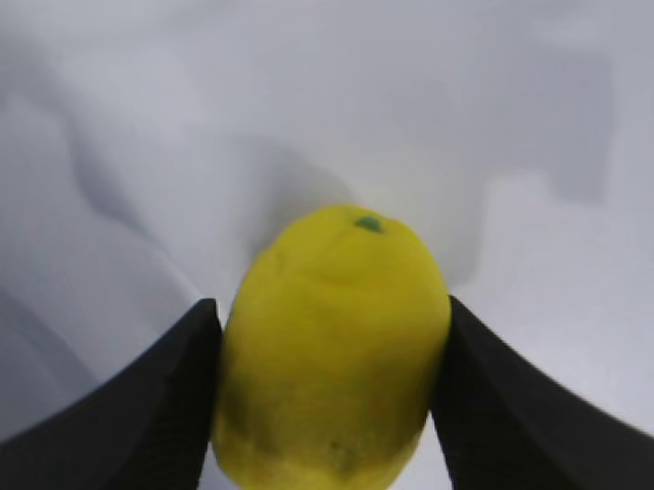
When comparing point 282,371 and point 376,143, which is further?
point 376,143

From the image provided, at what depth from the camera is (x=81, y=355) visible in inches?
6.16

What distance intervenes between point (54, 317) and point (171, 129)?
0.072 metres

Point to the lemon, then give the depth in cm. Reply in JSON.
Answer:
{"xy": [332, 352], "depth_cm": 9.2}

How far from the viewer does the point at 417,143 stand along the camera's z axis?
12.0cm

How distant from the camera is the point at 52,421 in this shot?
0.239 ft

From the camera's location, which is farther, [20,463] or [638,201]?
[638,201]

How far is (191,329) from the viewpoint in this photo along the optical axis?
0.333 ft

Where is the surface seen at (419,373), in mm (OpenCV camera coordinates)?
(17, 28, 97)

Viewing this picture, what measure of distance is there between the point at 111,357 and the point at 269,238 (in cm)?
6.6

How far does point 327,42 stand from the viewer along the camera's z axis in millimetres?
118

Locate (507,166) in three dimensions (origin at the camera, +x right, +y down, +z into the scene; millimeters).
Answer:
(42, -14, 118)

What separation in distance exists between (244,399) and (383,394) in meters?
0.026

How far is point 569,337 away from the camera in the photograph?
0.127 meters

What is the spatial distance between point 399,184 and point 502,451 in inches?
2.58

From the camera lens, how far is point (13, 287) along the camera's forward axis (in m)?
0.154

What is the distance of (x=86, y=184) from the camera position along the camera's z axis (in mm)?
139

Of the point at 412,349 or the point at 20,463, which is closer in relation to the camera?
the point at 20,463
